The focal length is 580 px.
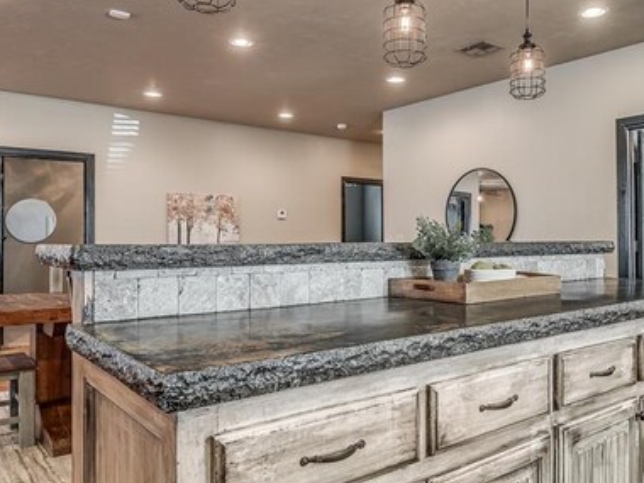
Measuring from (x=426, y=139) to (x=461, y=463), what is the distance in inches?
206

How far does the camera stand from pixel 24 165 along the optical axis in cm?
653

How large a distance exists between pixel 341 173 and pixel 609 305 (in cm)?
719

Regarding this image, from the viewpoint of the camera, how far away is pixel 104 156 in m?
6.95

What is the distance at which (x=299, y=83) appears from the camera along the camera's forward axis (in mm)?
5637

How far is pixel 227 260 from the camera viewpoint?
1707 mm

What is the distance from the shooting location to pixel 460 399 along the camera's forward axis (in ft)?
4.35

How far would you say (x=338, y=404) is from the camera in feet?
3.77

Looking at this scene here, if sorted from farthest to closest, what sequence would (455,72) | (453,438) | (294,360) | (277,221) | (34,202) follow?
(277,221), (34,202), (455,72), (453,438), (294,360)

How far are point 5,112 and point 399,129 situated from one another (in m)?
4.11

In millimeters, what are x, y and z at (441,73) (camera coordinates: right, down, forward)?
(1102, -1538, 5156)

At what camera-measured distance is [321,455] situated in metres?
1.12

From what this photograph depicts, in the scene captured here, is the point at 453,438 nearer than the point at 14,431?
Yes

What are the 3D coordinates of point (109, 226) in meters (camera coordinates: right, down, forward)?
(-2.40, -0.18, 7.01)

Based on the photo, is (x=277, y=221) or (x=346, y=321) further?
(x=277, y=221)

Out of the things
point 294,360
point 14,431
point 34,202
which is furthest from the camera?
point 34,202

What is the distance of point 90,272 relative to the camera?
1.51 m

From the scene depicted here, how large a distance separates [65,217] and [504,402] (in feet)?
20.6

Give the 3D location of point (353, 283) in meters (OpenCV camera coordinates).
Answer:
(0.12, 0.15, 2.01)

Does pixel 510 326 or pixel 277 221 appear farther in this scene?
pixel 277 221

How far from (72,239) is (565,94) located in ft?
17.6

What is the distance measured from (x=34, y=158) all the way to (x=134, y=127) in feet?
3.63

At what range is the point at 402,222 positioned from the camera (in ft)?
21.7
